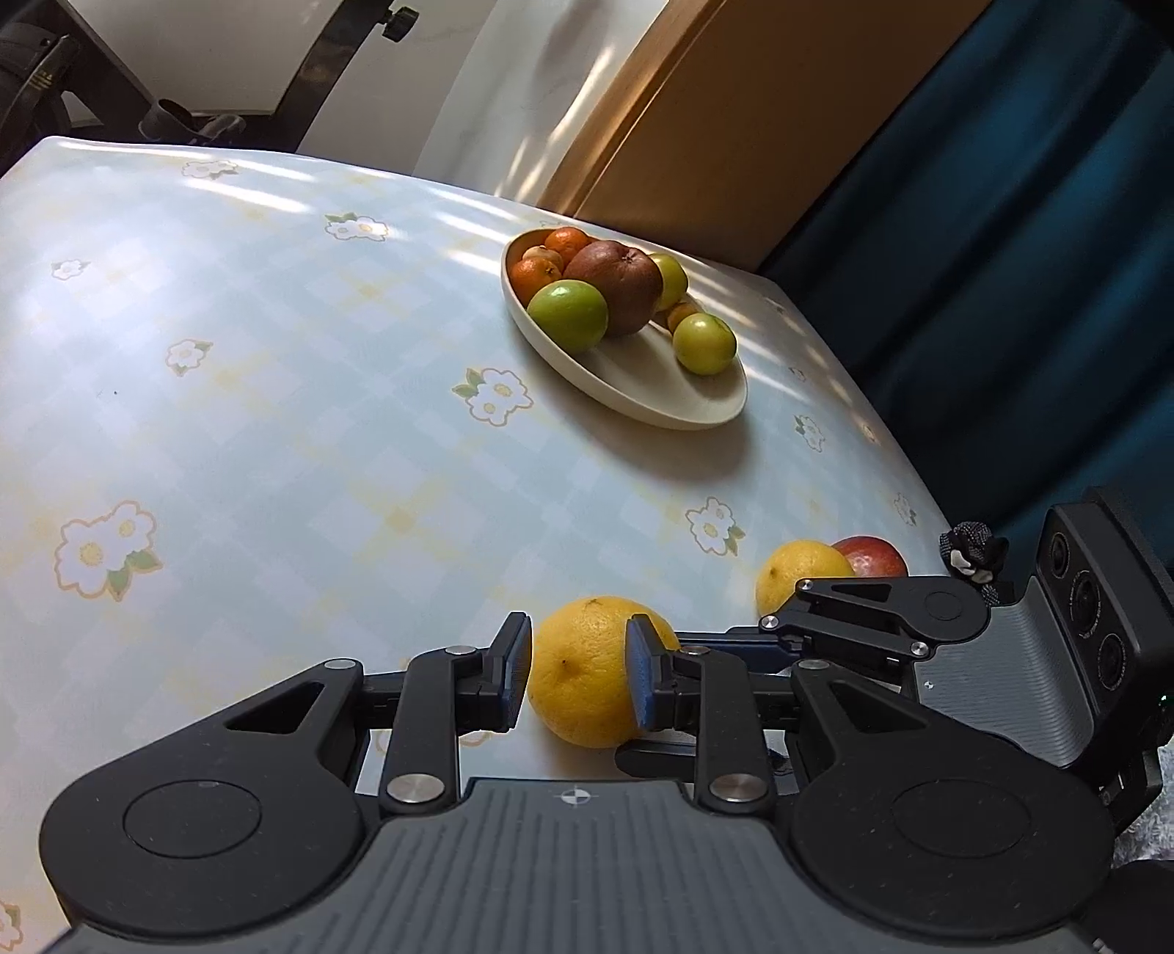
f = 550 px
> Counting the red apple @ <869, 557> and the green apple @ <569, 315>, how many lie further left in the image than the green apple @ <569, 315>: none or one?
(a) none (b) one
a
> Where would the red apple @ <869, 557> land, top or bottom, once the image is given a quarter-turn counterclockwise?
(a) top (b) bottom
a
> In a y-up frame laid over the photo, is the y component of the offset vector from the red apple @ <869, 557> toward the green apple @ <569, 315> positive or negative?
(a) negative (b) positive
b
